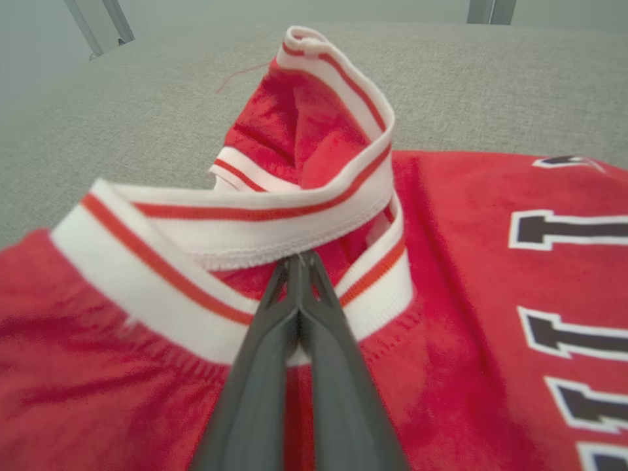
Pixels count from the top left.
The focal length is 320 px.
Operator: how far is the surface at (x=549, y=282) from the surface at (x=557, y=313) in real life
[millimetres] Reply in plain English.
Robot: The surface at (x=557, y=313) and the surface at (x=549, y=282) sit about 9 mm from each other.
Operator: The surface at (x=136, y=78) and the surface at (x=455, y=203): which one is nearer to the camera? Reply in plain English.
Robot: The surface at (x=136, y=78) and the surface at (x=455, y=203) differ in depth, and the closer of them is the surface at (x=455, y=203).
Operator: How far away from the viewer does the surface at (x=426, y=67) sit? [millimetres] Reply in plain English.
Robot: Measured from the camera, the surface at (x=426, y=67) is 246 mm away.
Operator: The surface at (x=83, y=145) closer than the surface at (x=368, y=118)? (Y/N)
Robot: N
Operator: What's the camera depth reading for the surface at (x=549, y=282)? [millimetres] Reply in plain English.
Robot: From the lens, the surface at (x=549, y=282) is about 97 mm away.
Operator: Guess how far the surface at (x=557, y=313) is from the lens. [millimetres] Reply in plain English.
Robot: The camera is separated from the surface at (x=557, y=313) by 93 mm.
